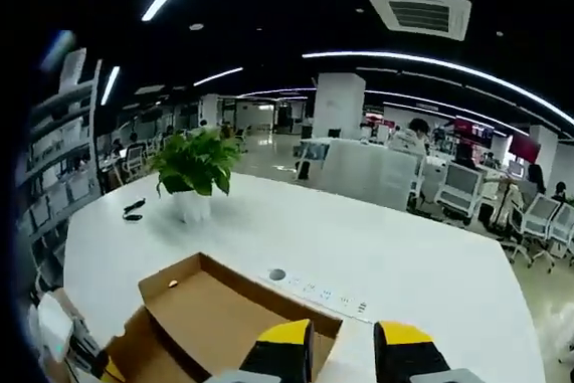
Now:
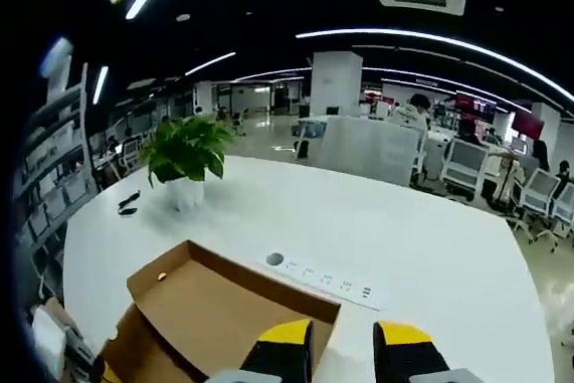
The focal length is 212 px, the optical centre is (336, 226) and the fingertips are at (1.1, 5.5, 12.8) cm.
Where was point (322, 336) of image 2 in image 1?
[323, 347]
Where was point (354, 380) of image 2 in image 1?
out of view
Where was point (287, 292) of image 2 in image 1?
[288, 304]
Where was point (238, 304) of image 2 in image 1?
[245, 311]
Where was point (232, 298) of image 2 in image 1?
[238, 308]
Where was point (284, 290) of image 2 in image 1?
[286, 302]
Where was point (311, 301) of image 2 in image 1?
[311, 314]
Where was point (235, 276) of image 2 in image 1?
[241, 288]
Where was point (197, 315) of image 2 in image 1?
[206, 319]
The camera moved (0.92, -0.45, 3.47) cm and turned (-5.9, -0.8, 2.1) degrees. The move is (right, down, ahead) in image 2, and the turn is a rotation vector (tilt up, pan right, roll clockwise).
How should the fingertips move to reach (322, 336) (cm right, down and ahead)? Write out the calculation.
Same point in image 1: (323, 347)
Lens distortion: too large to triangulate
Estimated depth ≈ 25.3 cm
Right of the camera ≈ -1.8 cm
Down from the camera ≈ 14.5 cm
From the fingertips = (right, down, depth) - fingertips = (-1.8, 14.5, 25.3) - (1.1, 5.5, 12.8) = (-2.9, 9.0, 12.5) cm
Between the fingers? no
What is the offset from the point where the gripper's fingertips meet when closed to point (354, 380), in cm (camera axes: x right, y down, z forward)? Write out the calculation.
Same point in image 1: out of view, so can't triangulate
Estimated depth ≈ 25.3 cm
Right of the camera ≈ 2.7 cm
Down from the camera ≈ 22.9 cm
From the fingertips = (right, down, depth) - fingertips = (2.7, 22.9, 25.3) - (1.1, 5.5, 12.8) = (1.6, 17.4, 12.5) cm
Between the fingers? no
